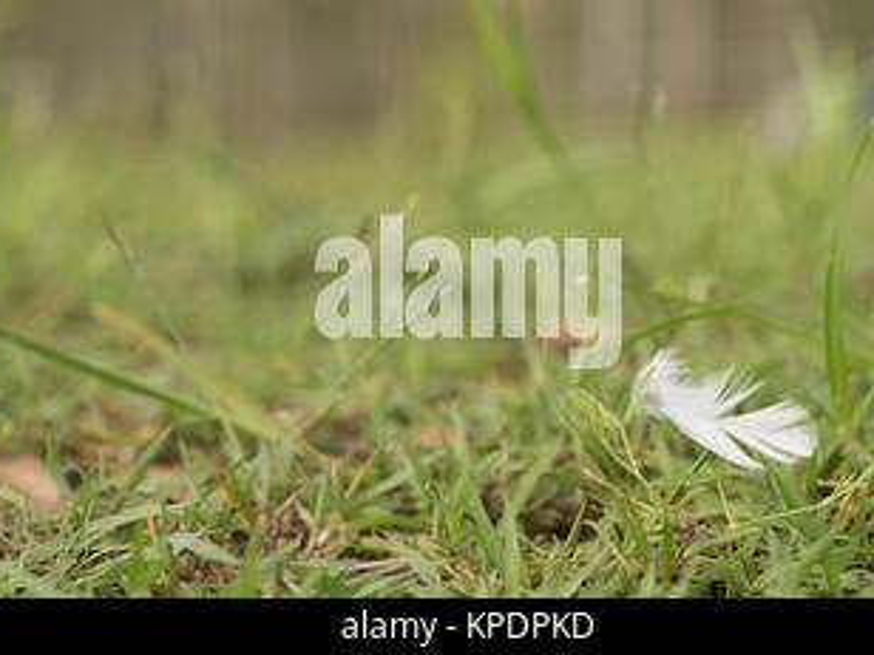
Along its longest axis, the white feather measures 4.4 centimeters.
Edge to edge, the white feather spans 1.8 centimeters.
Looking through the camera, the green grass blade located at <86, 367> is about 32.4 centimeters away.
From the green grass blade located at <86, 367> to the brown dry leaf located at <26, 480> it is 4.0 centimeters.
